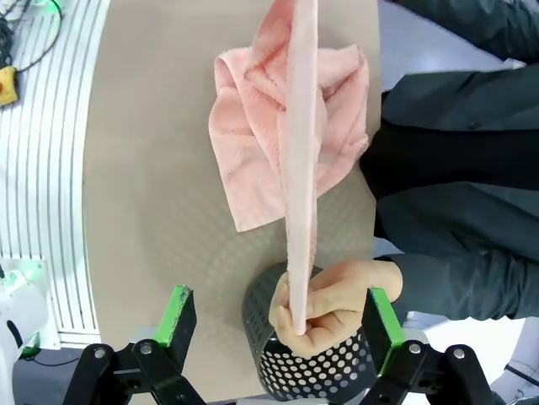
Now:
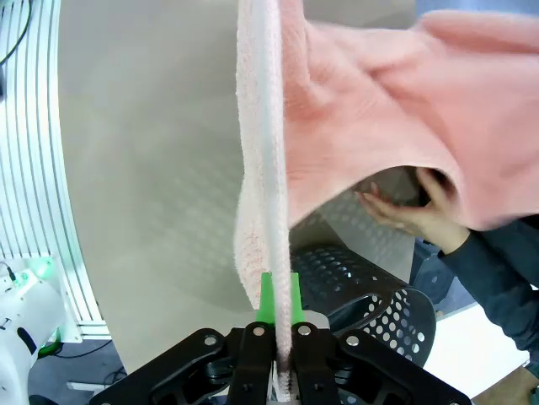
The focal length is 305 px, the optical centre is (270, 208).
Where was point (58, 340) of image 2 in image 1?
[37, 345]
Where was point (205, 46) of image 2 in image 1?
[216, 94]
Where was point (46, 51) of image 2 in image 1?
[68, 71]
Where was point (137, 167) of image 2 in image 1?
[150, 183]
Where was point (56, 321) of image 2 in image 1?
[39, 323]
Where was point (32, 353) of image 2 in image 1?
[18, 346]
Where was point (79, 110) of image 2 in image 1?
[106, 127]
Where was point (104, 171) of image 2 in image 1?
[120, 183]
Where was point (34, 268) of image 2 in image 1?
[23, 270]
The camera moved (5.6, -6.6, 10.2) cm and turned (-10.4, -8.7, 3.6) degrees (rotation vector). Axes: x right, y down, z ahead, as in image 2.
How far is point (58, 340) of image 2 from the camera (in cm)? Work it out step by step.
In image 1: (37, 345)
Lens distortion: too large to triangulate
Estimated depth ~ 58.3 cm
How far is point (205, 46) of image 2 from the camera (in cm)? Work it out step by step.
In image 1: (216, 94)
Lens distortion: too large to triangulate
Estimated depth ~ 38.6 cm
